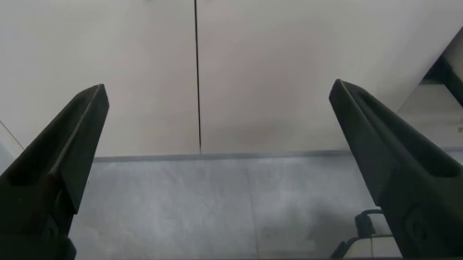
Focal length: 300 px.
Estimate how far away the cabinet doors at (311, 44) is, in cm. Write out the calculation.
True size ≈ 39.1 cm
Endpoints: (198, 44), (446, 44)
Size in the image = 446 − 198 = 248 px
Distance = focal length × true size ÷ size in the image = 300 × 39.1 ÷ 248 = 47.3 cm
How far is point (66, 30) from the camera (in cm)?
41.8
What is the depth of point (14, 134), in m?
0.589
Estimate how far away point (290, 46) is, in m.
0.458
